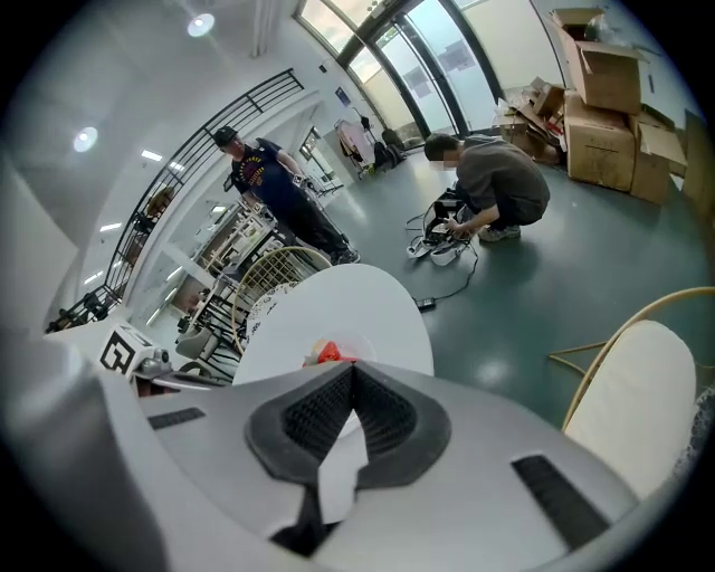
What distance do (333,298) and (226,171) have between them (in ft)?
16.063

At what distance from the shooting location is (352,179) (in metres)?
4.331

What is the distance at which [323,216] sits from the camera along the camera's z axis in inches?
58.59

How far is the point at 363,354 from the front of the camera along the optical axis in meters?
0.214

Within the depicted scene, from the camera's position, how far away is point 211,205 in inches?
150.51

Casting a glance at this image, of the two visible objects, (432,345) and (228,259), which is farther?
(228,259)

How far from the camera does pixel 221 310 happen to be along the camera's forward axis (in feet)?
7.123

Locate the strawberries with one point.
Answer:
(327,354)

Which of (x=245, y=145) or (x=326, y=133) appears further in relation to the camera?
(x=326, y=133)

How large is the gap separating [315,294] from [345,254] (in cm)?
137.6

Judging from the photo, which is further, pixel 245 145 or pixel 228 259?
pixel 228 259

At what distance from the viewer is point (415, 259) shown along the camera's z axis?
1216mm

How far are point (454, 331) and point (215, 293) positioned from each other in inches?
115.39

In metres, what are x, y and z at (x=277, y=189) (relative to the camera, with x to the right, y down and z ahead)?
(-0.671, -0.778, 1.251)

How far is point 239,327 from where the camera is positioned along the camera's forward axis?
2.284 meters

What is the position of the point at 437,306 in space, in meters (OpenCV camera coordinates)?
(0.444, 0.140, 0.880)

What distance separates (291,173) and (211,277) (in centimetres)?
390.4

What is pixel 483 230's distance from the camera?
97.6 centimetres
